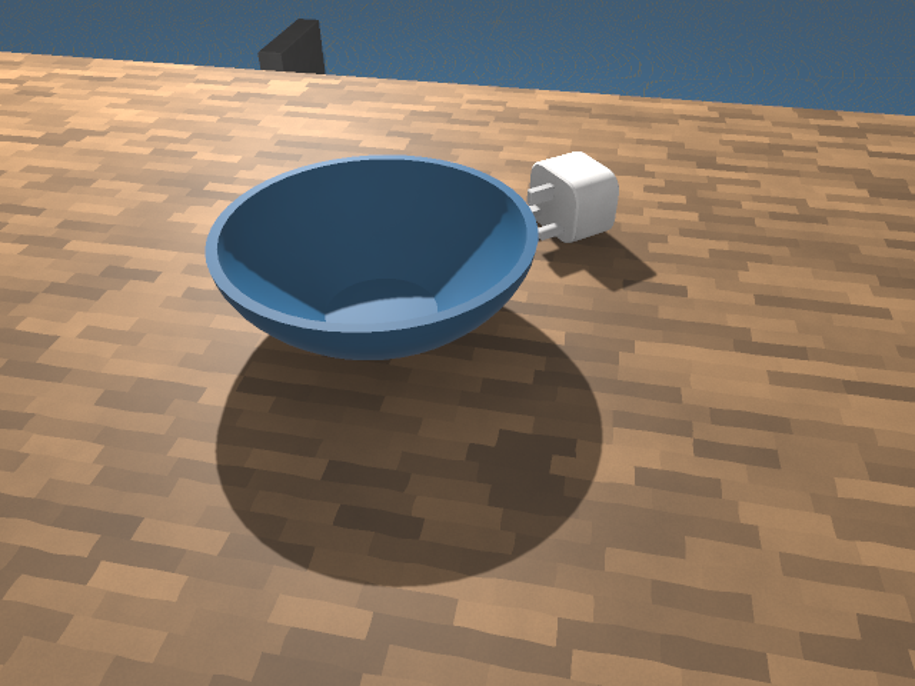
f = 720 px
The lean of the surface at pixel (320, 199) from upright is 32 degrees.
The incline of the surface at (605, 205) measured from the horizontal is 89 degrees.
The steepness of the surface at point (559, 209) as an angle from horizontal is 90 degrees.
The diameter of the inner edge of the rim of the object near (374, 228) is 0.134 m.
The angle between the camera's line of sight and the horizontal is 40 degrees.
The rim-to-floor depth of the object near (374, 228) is 0.046 m.
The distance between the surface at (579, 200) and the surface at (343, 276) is 0.128 m.
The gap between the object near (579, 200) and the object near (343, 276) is 0.033 m.
